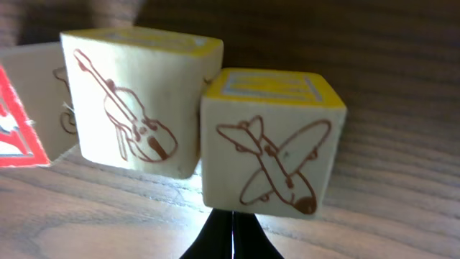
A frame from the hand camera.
The width across the block at pixel (274, 111) works out to 2.9 cm.
The depth of the block at pixel (274, 111) is 4.7 cm.
The distance between the lens and the violin drawing at pixel (146, 137) is 5.4 cm.
